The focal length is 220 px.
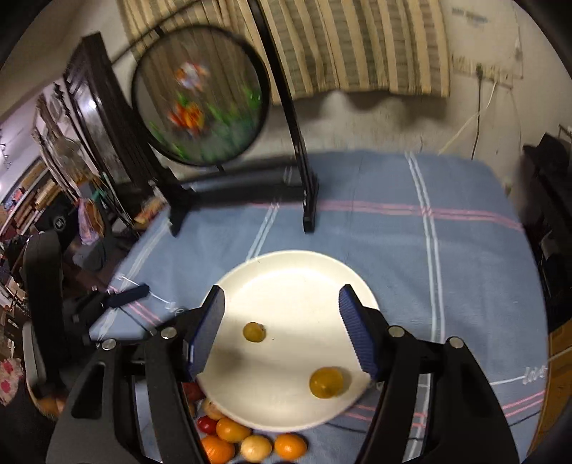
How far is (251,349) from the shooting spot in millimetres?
272

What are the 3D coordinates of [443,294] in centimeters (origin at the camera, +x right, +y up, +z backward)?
(22.2, -8.5, -23.6)

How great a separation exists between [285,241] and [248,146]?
7.36 inches

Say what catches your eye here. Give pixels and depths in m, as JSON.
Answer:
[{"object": "small fruit", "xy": [254, 332], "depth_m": 0.272}, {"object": "plate", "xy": [286, 278], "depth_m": 0.333}]

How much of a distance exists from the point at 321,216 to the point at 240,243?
0.542 feet

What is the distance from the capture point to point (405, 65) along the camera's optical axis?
19.00 inches

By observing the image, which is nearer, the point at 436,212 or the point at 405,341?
the point at 405,341

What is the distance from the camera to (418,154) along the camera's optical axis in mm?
437

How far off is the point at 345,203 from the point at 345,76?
23.09 inches

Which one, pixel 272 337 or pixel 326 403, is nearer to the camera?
pixel 326 403

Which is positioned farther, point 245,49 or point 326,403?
point 245,49

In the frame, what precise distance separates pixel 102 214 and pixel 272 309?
1950 millimetres

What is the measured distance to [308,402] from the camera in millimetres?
203

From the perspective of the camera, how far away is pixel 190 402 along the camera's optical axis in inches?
8.67

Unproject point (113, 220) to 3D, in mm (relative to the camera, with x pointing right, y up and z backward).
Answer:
(-1873, 140, -1903)

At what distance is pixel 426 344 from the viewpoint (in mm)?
65

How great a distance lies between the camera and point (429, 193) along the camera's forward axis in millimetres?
351

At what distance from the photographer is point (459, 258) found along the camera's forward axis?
0.256 metres
